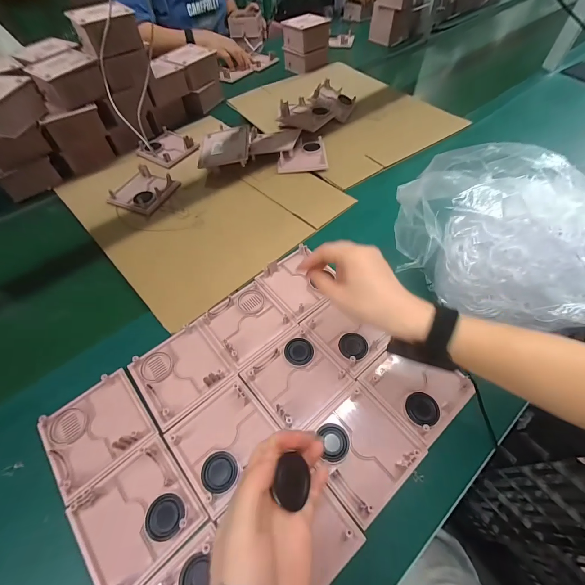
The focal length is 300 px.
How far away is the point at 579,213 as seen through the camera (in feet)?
1.045

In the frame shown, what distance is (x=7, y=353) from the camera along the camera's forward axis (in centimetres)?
75.4

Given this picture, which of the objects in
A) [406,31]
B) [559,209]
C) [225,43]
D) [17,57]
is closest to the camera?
[559,209]

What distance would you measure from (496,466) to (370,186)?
52.4 cm

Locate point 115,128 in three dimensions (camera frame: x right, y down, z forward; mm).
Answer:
(-396, -367, 667)

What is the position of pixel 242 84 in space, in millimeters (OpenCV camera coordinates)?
(-159, -660, 946)

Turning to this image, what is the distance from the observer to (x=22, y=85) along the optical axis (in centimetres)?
53.6

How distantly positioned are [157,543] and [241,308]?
27.8 cm

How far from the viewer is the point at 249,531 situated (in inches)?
7.04

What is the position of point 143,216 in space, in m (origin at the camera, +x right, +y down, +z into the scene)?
(-0.287, -0.147, 0.575)

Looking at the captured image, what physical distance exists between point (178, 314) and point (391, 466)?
34.6 centimetres

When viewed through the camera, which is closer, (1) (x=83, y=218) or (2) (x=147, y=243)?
(2) (x=147, y=243)

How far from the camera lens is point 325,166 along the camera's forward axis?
0.634 m

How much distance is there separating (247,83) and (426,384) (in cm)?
102.0

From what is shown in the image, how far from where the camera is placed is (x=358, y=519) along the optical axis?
30.3 centimetres

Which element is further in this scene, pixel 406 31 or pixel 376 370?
pixel 406 31

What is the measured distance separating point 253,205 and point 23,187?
47.8 centimetres

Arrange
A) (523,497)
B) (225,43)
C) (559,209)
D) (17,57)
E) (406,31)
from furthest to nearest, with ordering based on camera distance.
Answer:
(406,31) → (225,43) → (17,57) → (523,497) → (559,209)

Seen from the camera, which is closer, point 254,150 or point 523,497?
point 523,497

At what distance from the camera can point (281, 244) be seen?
53.9cm

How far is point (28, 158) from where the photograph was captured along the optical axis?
614mm

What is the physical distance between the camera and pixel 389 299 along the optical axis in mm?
278

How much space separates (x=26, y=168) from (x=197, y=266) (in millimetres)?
441
